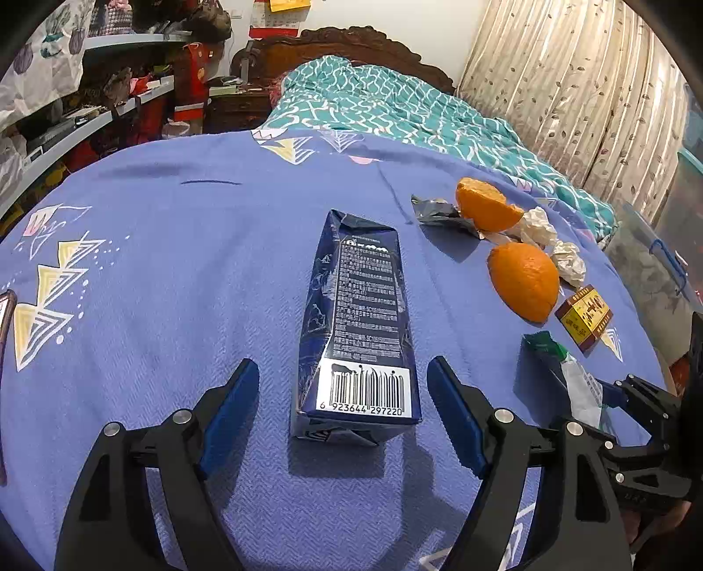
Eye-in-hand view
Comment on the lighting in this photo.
The scene is brightly and fairly evenly lit, with soft shadows on the cloth.
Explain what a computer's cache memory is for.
It keeps frequently used data close to the processor so it can be reached faster than from main memory.
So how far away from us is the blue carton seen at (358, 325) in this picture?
10.5 centimetres
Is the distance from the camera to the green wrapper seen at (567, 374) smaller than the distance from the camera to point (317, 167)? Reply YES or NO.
YES
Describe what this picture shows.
A dark blue carton with a barcode stands between black gripper fingers on a blue patterned cloth, with orange peel, crumpled paper and wrappers to the right and a bed with a teal and white cover behind.
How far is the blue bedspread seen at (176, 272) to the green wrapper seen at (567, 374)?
27.0 centimetres
